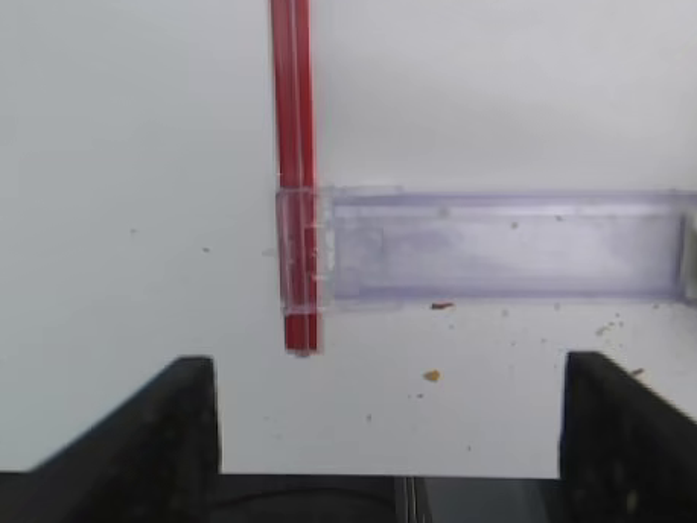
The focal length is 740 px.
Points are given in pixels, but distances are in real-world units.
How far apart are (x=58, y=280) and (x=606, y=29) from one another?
179mm

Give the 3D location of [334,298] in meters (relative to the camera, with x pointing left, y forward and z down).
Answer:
(0.004, 0.233, 0.012)

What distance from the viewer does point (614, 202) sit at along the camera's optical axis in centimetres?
21.8

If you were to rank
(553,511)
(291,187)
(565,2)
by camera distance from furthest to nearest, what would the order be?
(553,511), (291,187), (565,2)

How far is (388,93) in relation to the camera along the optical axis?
211mm

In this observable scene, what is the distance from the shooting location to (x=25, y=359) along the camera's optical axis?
249 mm

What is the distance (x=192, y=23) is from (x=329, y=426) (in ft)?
0.440

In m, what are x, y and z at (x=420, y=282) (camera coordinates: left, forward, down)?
(-0.023, 0.231, 0.006)

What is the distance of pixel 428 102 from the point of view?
21.1cm

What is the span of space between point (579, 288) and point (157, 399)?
0.523ft

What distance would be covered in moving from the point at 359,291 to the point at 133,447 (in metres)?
0.146

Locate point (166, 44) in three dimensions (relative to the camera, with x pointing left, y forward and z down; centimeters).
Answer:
(5.1, 21.0, -6.1)

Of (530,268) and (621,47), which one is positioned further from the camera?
(530,268)

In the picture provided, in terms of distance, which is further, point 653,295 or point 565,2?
point 653,295

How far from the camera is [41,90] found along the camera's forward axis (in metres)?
0.217

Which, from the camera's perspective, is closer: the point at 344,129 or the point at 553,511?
the point at 344,129

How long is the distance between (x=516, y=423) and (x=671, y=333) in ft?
0.189

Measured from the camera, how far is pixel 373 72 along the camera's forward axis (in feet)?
0.687

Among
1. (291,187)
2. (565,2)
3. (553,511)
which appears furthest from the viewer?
(553,511)

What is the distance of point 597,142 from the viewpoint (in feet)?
0.698

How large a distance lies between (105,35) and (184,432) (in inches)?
5.65

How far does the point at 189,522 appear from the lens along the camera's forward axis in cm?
10.8

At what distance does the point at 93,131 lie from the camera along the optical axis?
0.220 m
